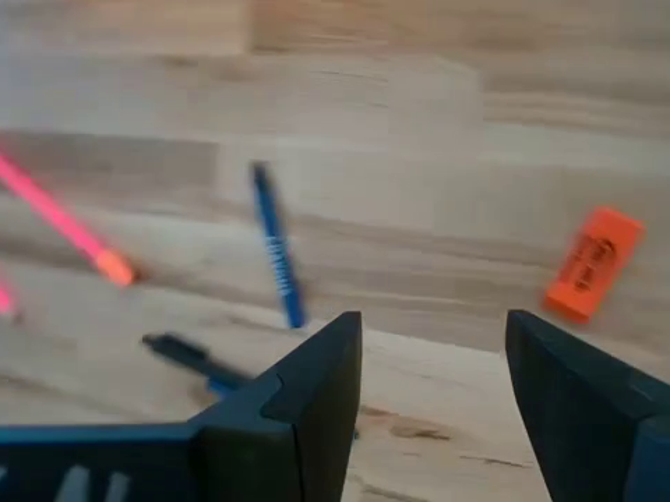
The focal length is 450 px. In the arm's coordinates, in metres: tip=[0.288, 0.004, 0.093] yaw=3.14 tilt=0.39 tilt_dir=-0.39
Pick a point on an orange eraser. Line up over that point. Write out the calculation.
Orange eraser: at (609, 236)
Spot straight below the gripper: (502, 248)
Gap right in the picture ≈ 0.043 m
Gap up in the picture ≈ 0.008 m
Picture right, in the arm's axes = (cos(yaw), sin(yaw)) = (cos(3.14), sin(3.14)) = (-1.000, 0.002)
Picture up, in the arm's axes = (-sin(yaw), cos(yaw)) = (-0.002, -1.000)
Move = gap right × picture right + gap up × picture up = 0.043 × (-1.000, 0.002) + 0.008 × (-0.002, -1.000) = (-0.043, -0.008) m
Goal = tip + move = (0.288, 0.004) + (-0.043, -0.008) = (0.245, -0.004) m
Length of the move = √((-0.043)² + (-0.008)²) = 0.044 m
Lined up already (within 0.02 m)? 0.044 ≥ 0.02, so no
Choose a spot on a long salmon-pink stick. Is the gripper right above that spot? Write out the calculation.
Long salmon-pink stick: at (113, 265)
Spot straight below the gripper: (502, 248)
Gap right in the picture ≈ -0.225 m
Gap up in the picture ≈ -0.024 m
Picture right, in the arm's axes = (cos(yaw), sin(yaw)) = (cos(3.14), sin(3.14)) = (-1.000, 0.002)
Picture up, in the arm's axes = (-sin(yaw), cos(yaw)) = (-0.002, -1.000)
Move = gap right × picture right + gap up × picture up = -0.225 × (-1.000, 0.002) + (-0.024) × (-0.002, -1.000) = (0.225, 0.024) m
Goal = tip + move = (0.288, 0.004) + (0.225, 0.024) = (0.513, 0.028) m
Length of the move = √(0.225² + 0.024²) = 0.226 m
Lined up (within 0.02 m)? 0.226 ≥ 0.02, so no
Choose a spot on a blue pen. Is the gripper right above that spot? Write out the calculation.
Blue pen: at (274, 239)
Spot straight below the gripper: (502, 248)
Gap right in the picture ≈ -0.116 m
Gap up in the picture ≈ -0.002 m
Picture right, in the arm's axes = (cos(yaw), sin(yaw)) = (cos(3.14), sin(3.14)) = (-1.000, 0.002)
Picture up, in the arm's axes = (-sin(yaw), cos(yaw)) = (-0.002, -1.000)
Move = gap right × picture right + gap up × picture up = -0.116 × (-1.000, 0.002) + (-0.002) × (-0.002, -1.000) = (0.116, 0.002) m
Goal = tip + move = (0.288, 0.004) + (0.116, 0.002) = (0.404, 0.006) m
Length of the move = √(0.116² + 0.002²) = 0.116 m
Lined up (within 0.02 m)? 0.116 ≥ 0.02, so no
